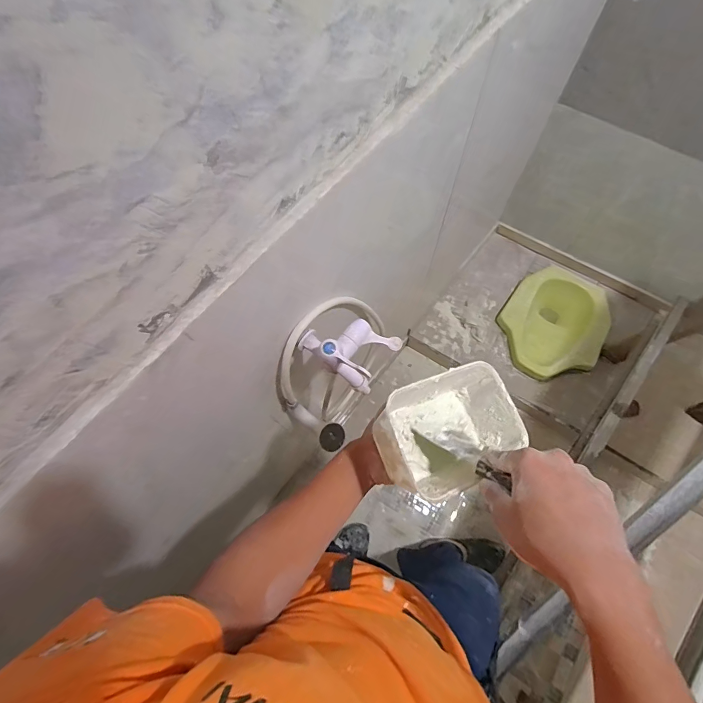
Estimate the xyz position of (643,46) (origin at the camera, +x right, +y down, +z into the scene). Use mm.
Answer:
(745, -778, 991)

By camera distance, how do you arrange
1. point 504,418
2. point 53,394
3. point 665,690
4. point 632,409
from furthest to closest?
point 632,409, point 504,418, point 53,394, point 665,690

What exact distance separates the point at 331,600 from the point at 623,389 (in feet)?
2.959

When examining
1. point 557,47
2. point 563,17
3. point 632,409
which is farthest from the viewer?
point 632,409

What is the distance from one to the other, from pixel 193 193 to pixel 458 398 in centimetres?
38.5

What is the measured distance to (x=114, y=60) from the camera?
0.220m

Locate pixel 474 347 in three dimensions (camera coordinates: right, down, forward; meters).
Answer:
(0.456, -0.016, 1.439)

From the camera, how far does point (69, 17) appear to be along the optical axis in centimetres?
19.5

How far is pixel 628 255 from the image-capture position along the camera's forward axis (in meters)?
1.405

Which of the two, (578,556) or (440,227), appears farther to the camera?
(440,227)

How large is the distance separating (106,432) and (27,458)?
64 millimetres

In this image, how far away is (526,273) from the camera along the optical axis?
1.533 meters

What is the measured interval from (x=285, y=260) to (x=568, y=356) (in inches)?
48.79

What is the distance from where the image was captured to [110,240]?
11.05 inches

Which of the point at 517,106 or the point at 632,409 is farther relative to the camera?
the point at 632,409

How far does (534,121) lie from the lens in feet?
3.708

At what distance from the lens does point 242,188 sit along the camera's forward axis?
35.7cm

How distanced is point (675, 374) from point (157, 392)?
1.605m

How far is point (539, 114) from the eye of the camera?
1125 millimetres

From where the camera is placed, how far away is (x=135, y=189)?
27.3 centimetres

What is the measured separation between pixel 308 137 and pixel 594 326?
1.316m

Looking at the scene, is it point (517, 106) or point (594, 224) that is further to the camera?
point (594, 224)

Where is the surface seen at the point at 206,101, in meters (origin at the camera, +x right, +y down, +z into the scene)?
(-0.104, -0.179, 0.279)
